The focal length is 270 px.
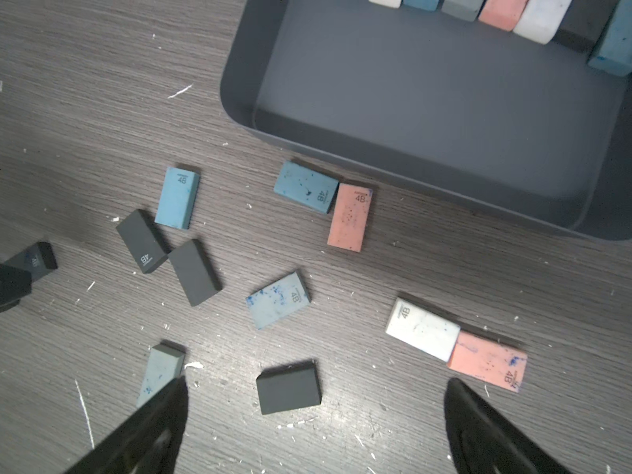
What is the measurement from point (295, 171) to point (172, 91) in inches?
5.39

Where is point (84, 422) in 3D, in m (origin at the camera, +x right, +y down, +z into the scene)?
(-0.199, 0.148, 0.233)

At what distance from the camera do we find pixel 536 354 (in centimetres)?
17.6

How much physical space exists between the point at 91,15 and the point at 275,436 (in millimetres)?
384

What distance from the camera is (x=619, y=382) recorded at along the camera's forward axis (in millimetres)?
167

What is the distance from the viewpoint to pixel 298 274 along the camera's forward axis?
20.1 centimetres

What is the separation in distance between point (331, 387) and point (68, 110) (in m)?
0.33

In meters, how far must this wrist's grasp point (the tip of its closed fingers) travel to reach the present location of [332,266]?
0.11

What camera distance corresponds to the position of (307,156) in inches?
8.32

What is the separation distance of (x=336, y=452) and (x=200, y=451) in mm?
109

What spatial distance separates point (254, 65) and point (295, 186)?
0.09 meters

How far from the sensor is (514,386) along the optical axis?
16.9cm

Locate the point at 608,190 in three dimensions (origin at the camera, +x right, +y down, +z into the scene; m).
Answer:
(0.189, -0.028, 0.166)

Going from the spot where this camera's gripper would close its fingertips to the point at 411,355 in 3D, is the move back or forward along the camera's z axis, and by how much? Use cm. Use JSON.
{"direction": "forward", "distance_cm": 9.4}

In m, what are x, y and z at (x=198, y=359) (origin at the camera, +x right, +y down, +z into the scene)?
(-0.095, 0.092, 0.217)

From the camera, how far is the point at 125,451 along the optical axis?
0.07m

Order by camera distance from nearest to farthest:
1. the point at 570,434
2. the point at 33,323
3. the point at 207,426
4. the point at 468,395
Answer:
the point at 468,395, the point at 570,434, the point at 207,426, the point at 33,323

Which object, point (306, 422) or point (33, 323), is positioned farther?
point (33, 323)

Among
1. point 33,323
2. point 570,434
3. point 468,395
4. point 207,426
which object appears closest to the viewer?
point 468,395

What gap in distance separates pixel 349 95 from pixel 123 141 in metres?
0.20

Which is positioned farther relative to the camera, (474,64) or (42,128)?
(42,128)

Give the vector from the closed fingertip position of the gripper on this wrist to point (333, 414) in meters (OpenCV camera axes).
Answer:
(0.010, 0.072, 0.101)

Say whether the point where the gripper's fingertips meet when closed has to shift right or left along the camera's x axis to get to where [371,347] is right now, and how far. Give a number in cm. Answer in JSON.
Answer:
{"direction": "right", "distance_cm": 3.8}

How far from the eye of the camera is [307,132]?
211 millimetres

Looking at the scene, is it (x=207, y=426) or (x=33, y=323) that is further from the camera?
(x=33, y=323)

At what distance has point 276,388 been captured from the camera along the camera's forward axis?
0.20 meters

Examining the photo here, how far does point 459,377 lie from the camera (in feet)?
0.60
